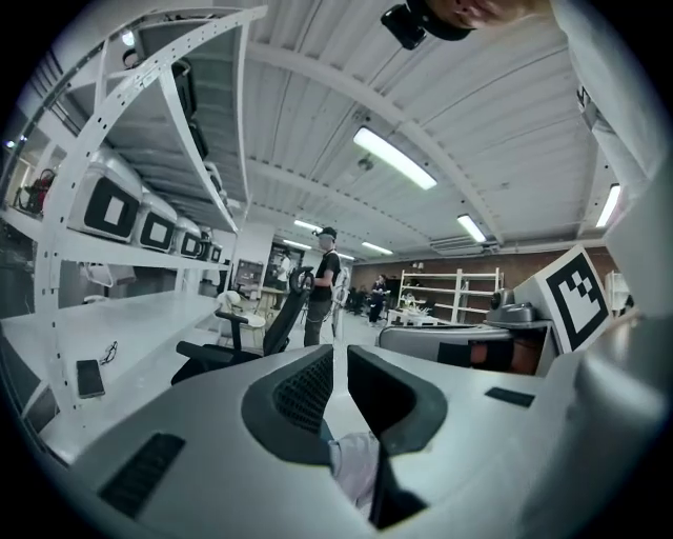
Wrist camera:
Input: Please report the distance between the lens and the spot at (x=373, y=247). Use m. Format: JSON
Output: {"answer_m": 4.99}
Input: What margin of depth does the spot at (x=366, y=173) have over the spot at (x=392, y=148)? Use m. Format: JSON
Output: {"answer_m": 0.97}
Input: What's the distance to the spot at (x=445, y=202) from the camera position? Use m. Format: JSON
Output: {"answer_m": 2.56}
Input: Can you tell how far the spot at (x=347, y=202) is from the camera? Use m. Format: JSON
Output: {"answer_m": 3.18}
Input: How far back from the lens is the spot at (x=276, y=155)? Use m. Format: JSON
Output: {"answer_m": 2.22}
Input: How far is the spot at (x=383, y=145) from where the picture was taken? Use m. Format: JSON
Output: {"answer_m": 1.40}
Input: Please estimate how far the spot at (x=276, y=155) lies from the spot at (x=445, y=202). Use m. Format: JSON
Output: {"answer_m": 3.13}
